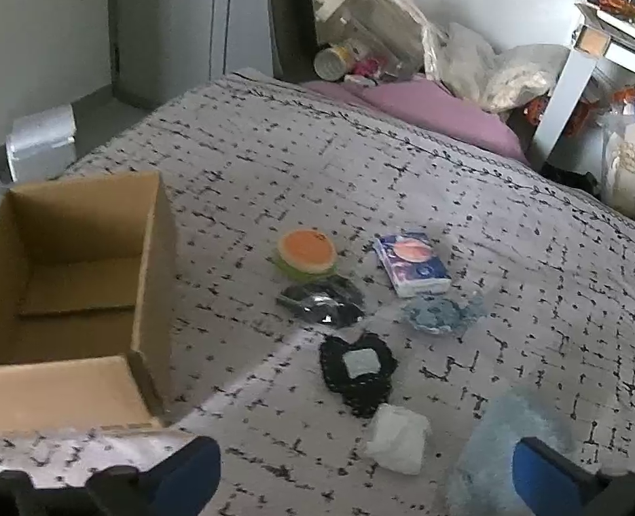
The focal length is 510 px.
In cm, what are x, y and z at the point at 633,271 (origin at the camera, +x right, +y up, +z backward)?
(38.4, -0.6, -53.4)

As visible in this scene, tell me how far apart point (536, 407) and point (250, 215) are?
1.164 feet

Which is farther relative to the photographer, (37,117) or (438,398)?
(37,117)

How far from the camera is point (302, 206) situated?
0.56m

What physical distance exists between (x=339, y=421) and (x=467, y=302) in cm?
18.0

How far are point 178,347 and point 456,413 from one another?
0.760ft

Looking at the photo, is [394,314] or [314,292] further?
[394,314]

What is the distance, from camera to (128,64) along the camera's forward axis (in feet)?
5.26

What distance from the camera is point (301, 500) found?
31.4 centimetres

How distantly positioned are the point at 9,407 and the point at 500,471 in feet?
1.09

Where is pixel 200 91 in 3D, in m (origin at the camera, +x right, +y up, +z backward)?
(-0.179, 0.254, -0.729)

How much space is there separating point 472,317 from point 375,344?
0.10 m

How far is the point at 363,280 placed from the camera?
1.581 ft

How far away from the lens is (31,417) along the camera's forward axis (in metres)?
0.30

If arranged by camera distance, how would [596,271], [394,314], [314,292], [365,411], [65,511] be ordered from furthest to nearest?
[596,271] → [394,314] → [314,292] → [365,411] → [65,511]

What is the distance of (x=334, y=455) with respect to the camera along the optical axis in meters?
0.34

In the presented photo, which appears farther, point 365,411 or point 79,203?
point 79,203

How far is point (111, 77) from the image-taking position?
1.65 m

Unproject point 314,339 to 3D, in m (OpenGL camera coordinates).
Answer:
(-0.003, -0.068, -0.419)

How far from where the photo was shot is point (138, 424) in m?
0.34

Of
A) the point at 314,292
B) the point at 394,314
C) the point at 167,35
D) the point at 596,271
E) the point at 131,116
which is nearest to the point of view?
the point at 314,292

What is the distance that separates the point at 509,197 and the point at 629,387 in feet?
0.92

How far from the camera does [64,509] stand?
7.7 centimetres
